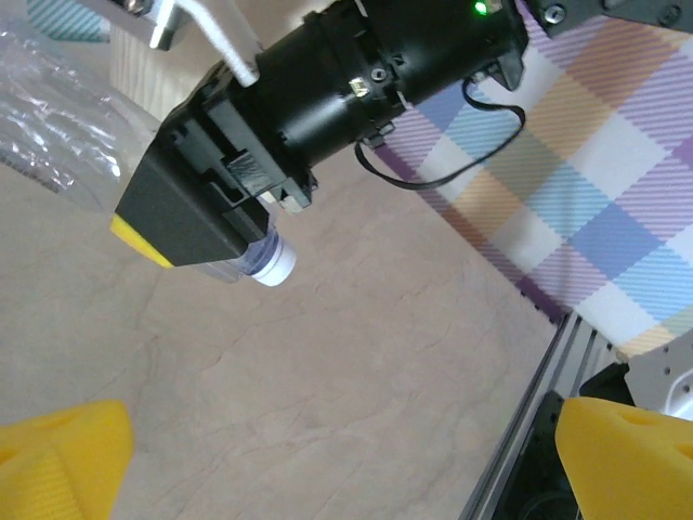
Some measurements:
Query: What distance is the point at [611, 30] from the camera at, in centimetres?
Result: 54.1 centimetres.
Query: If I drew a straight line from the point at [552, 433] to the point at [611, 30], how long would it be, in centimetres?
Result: 50.5 centimetres.
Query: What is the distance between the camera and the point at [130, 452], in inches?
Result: 3.7 inches.
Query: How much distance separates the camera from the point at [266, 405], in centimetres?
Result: 35.3 centimetres.
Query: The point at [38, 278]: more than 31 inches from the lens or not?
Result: No.
